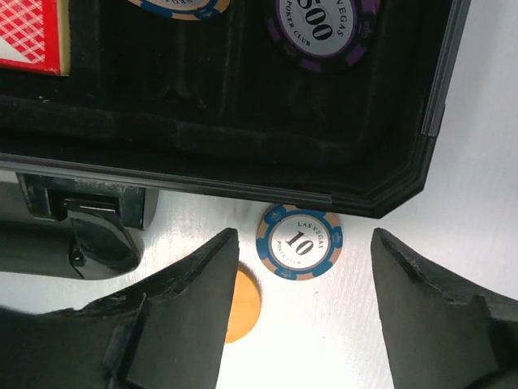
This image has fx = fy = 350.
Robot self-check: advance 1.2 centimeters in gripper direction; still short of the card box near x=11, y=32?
Yes

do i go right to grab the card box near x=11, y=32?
No

